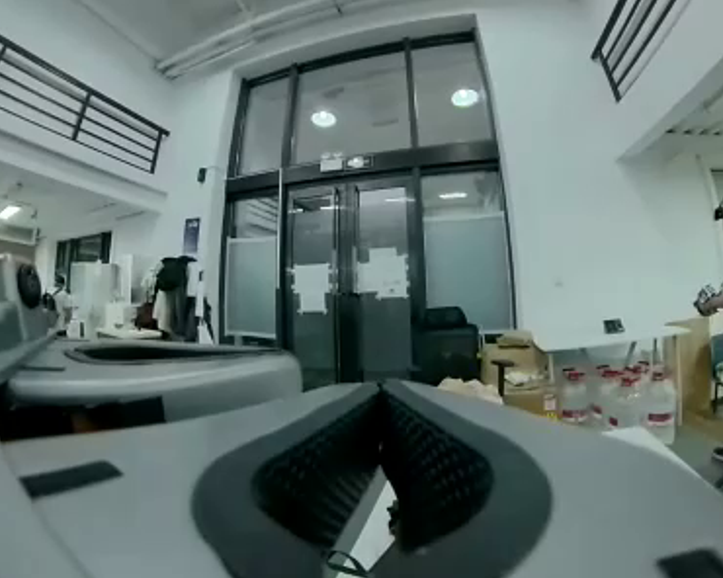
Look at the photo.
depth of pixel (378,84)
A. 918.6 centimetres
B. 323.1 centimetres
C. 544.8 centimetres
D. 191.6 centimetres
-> B
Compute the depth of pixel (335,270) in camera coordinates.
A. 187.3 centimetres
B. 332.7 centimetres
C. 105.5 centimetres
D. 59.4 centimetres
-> B
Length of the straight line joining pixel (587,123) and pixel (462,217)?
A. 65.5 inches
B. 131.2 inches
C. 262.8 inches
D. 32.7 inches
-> A
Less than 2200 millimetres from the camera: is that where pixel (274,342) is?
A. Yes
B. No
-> B
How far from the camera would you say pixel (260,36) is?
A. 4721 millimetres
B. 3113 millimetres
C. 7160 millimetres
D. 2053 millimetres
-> B
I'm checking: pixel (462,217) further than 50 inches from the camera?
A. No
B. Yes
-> B
